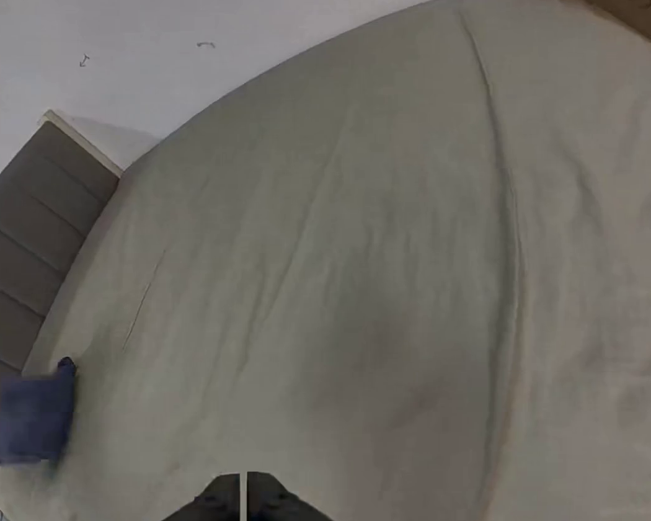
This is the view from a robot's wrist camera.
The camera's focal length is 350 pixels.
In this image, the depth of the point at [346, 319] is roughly 30.4 cm.
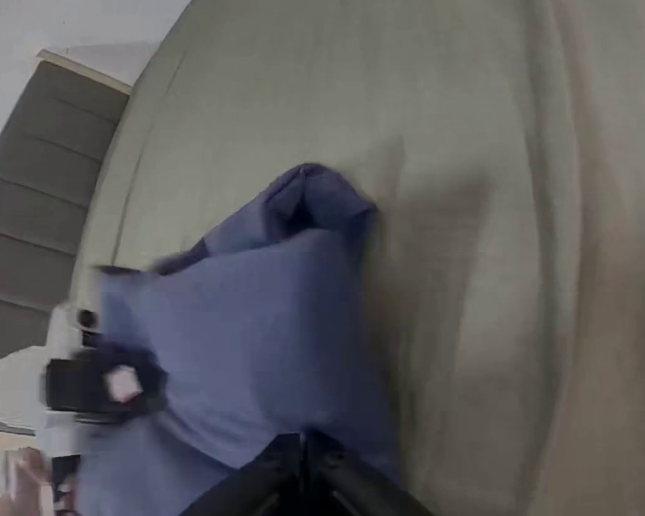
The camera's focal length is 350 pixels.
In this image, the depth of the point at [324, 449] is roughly 8.9 cm.
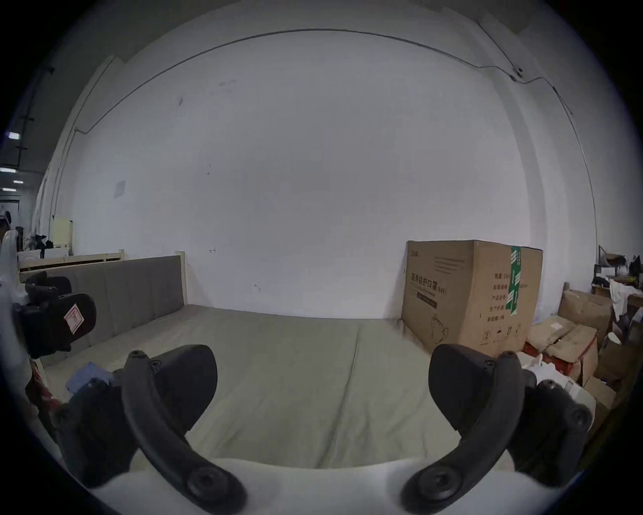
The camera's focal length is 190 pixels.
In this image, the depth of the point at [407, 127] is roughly 103.5 cm.
